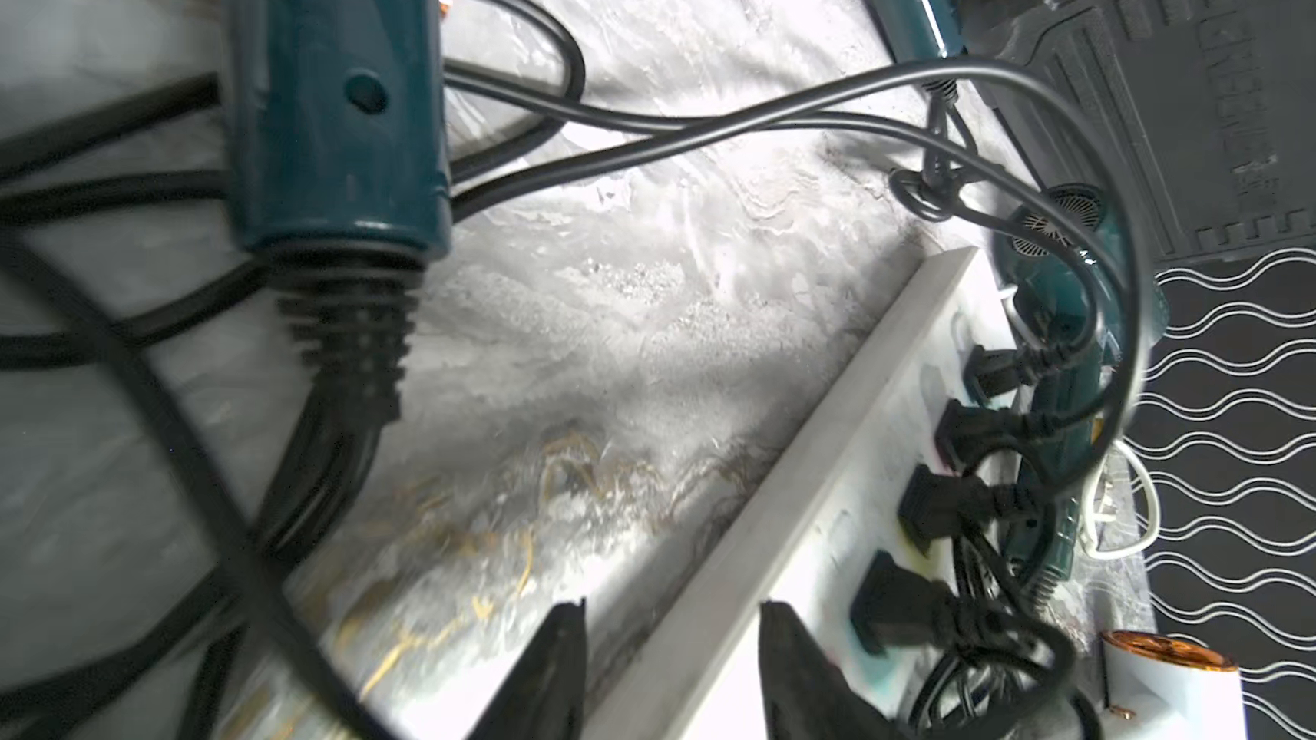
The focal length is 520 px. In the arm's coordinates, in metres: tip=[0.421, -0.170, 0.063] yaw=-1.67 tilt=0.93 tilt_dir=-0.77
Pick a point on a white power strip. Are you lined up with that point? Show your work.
White power strip: at (673, 733)
Where the gripper would land, going straight down: (550, 583)
Error right in the picture ≈ 0.018 m
Error up in the picture ≈ -0.027 m
Picture right, in the arm's axes = (cos(yaw), sin(yaw)) = (cos(-1.67), sin(-1.67)) = (-0.099, -0.995)
Picture up, in the arm's axes = (-sin(yaw), cos(yaw)) = (0.995, -0.099)
Move = error right × picture right + error up × picture up = 0.018 × (-0.099, -0.995) + (-0.027) × (0.995, -0.099) = (-0.029, -0.015) m
Goal = tip + move = (0.421, -0.170) + (-0.029, -0.015) = (0.392, -0.185) m
Distance to move = √((-0.029)² + (-0.015)²) = 0.033 m
Lined up (within 0.02 m)? 0.033 ≥ 0.02, so no
